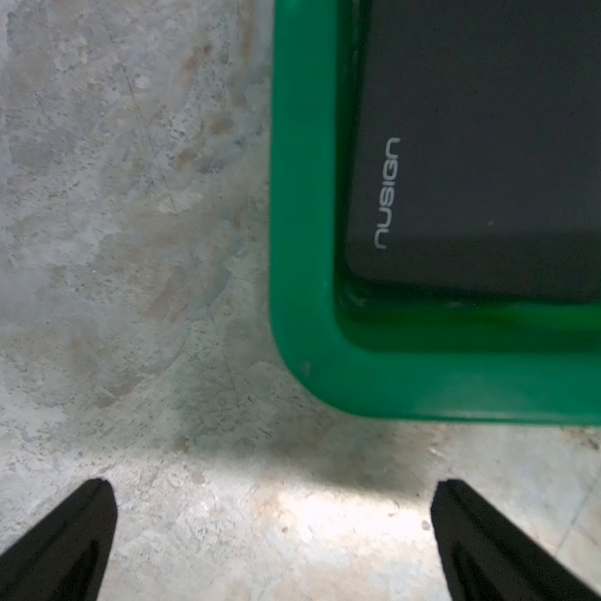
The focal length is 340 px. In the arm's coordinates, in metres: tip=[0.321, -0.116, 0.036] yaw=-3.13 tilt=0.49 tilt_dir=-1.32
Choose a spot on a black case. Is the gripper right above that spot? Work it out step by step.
Black case: pixel (501, 103)
Spot straight below the gripper: (283, 450)
Offset right in the picture ≈ 0.063 m
Offset up in the picture ≈ 0.103 m
Picture right, in the arm's axes = (cos(yaw), sin(yaw)) = (cos(-3.13), sin(-3.13)) = (-1.000, -0.012)
Picture up, in the arm's axes = (-sin(yaw), cos(yaw)) = (0.012, -1.000)
Move = offset right × picture right + offset up × picture up = 0.063 × (-1.000, -0.012) + 0.103 × (0.012, -1.000) = (-0.062, -0.104) m
New position = tip + move = (0.321, -0.116) + (-0.062, -0.104) = (0.259, -0.220) m
Length of the move = √((-0.062)² + (-0.104)²) = 0.121 m
Lined up (within 0.02 m)? 0.121 ≥ 0.02, so no
